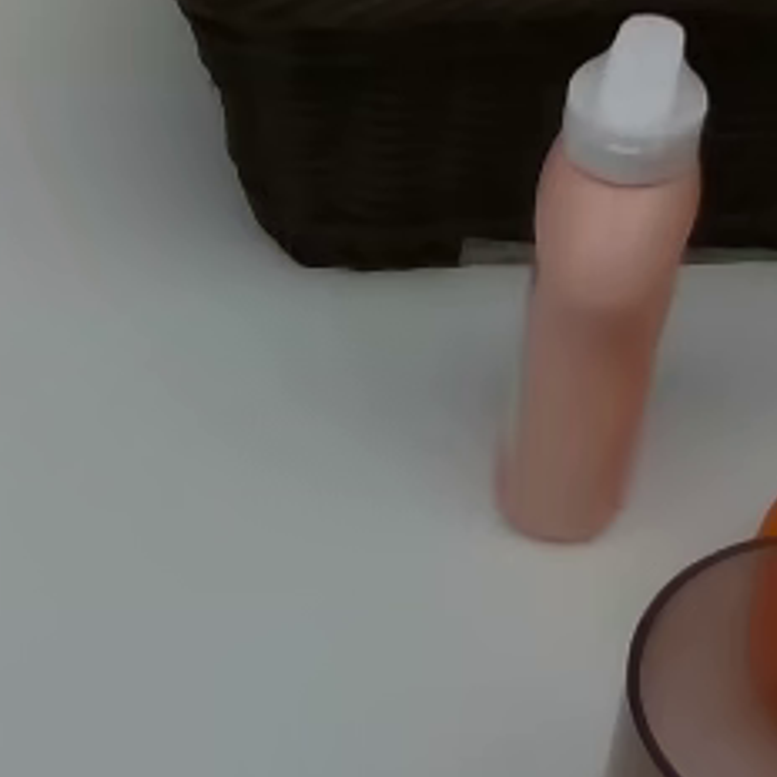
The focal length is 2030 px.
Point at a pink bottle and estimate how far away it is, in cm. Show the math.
Location: (621, 175)
Opposite edges: (538, 268), (671, 290)
Size in pixels = √((671 - 538)² + (290 - 268)²) = 135 px
Physical size ≈ 2.8 cm
Depth = focal length · physical size / size in pixels = 2030 · 2.8 / 135 = 42.1 cm
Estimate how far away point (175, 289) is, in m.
0.536
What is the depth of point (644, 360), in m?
0.449
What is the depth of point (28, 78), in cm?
58.5
